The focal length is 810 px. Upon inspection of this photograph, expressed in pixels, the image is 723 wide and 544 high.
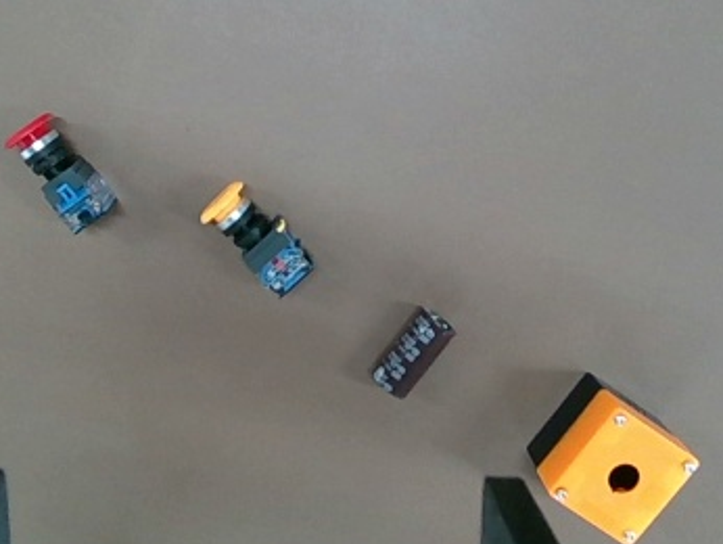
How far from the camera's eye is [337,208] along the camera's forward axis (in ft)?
1.876

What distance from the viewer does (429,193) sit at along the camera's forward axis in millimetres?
573

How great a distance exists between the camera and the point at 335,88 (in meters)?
0.550

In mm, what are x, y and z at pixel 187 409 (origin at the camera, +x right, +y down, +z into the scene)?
(-131, 101, 606)

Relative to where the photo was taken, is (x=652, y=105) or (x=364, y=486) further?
(x=364, y=486)

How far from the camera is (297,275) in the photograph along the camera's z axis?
1.826ft

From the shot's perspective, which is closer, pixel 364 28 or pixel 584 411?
pixel 364 28

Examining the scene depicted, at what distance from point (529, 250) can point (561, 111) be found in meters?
0.100

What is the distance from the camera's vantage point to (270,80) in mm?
546

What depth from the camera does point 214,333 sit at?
59.2 cm

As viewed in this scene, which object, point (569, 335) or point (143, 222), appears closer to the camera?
point (143, 222)

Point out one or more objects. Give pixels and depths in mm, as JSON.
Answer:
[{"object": "orange-yellow-capped button", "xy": [258, 235], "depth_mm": 549}, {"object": "red-capped button", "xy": [63, 174], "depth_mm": 522}, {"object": "orange box", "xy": [613, 461], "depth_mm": 564}, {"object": "dark block", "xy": [410, 350], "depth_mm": 578}]

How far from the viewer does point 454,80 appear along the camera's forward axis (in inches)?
21.77

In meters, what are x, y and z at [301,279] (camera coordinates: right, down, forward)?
(-0.042, 0.004, 0.563)

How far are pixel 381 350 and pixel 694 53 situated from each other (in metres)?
0.301

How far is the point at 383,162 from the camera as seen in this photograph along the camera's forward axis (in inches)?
22.24

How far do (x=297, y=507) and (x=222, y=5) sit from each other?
0.375 meters

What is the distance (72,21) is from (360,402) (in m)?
0.341
